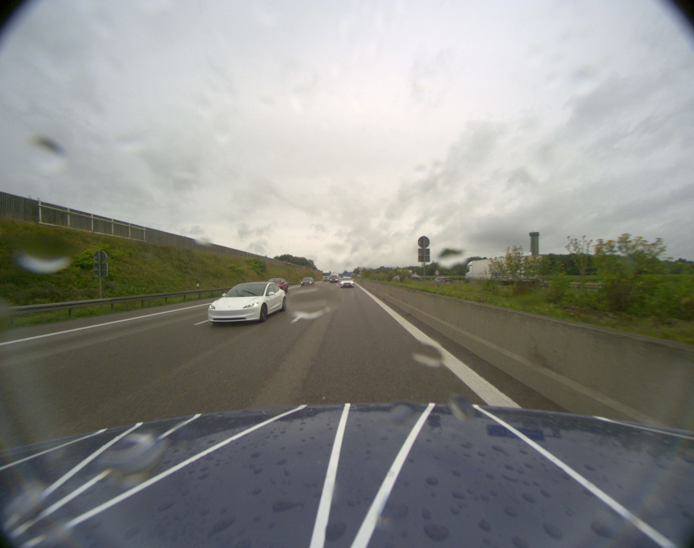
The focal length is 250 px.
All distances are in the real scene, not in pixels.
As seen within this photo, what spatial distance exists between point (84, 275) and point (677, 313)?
26874 mm

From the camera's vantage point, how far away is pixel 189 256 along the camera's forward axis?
35.4 metres

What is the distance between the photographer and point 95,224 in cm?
2519

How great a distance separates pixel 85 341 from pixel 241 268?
40.0m

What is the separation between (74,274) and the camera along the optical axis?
16.9 metres

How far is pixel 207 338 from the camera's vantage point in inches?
288

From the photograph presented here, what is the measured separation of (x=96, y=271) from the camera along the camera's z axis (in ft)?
59.4

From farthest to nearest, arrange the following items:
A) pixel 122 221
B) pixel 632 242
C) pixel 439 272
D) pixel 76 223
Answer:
pixel 439 272 → pixel 122 221 → pixel 76 223 → pixel 632 242

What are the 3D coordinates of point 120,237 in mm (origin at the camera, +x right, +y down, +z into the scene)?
(-24693, -3909, 27453)

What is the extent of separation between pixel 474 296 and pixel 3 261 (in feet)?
77.0

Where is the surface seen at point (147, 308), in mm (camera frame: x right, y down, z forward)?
(-12607, 2179, 15813)

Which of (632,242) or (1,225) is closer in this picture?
(632,242)

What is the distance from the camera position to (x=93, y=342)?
720 centimetres

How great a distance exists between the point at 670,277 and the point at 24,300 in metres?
23.2

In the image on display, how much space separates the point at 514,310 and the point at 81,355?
32.3ft

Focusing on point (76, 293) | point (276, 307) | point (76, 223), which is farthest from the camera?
point (76, 223)

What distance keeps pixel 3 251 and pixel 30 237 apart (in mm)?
3388

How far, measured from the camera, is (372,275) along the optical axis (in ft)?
147

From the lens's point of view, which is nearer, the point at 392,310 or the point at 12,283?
the point at 392,310

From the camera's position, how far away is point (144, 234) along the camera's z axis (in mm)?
30857

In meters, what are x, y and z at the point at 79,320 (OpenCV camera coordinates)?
(-12.78, 2.23, 11.95)

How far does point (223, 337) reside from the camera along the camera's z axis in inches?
288

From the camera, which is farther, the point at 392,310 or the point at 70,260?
the point at 70,260
